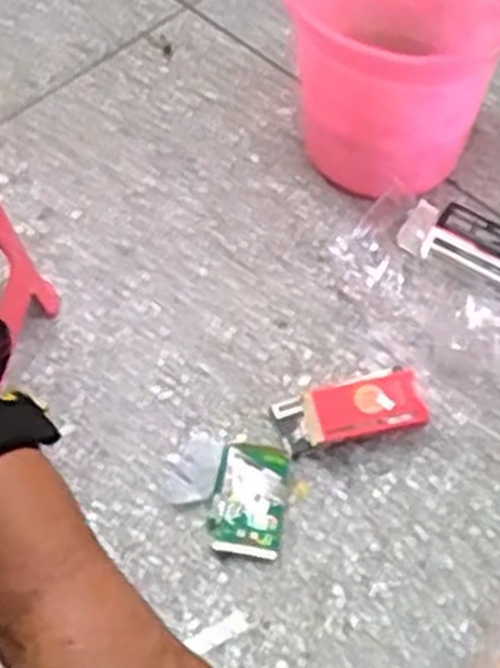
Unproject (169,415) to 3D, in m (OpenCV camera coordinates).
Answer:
(-0.101, 0.103, 1.219)

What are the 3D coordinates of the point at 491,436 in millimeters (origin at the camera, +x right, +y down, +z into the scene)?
(312, 132, 1210)

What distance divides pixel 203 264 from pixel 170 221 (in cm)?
9.0

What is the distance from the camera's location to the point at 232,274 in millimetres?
1344

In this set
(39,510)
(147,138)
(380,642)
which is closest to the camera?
(39,510)

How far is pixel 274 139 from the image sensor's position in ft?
4.877

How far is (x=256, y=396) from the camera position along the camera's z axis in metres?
1.228

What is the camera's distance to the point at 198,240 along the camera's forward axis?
4.495 feet

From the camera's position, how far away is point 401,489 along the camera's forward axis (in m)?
1.165

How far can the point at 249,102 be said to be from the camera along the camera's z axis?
5.017 ft

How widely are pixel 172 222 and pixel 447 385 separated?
1.504 ft

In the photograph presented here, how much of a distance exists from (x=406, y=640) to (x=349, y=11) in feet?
2.804

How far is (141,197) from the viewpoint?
1.419 metres

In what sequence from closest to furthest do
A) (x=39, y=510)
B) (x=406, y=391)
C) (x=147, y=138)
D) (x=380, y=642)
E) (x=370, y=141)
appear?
(x=39, y=510)
(x=380, y=642)
(x=406, y=391)
(x=370, y=141)
(x=147, y=138)

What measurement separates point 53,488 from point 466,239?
3.605 feet

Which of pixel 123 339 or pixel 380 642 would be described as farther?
pixel 123 339

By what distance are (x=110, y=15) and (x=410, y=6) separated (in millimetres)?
549

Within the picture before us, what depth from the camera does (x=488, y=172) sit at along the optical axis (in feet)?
4.802

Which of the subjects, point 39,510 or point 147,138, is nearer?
point 39,510

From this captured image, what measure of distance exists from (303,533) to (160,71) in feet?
2.631

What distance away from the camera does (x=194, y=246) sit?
1369 millimetres

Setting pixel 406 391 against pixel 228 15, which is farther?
pixel 228 15

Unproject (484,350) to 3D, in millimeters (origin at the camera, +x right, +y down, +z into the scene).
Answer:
(307, 21, 1232)
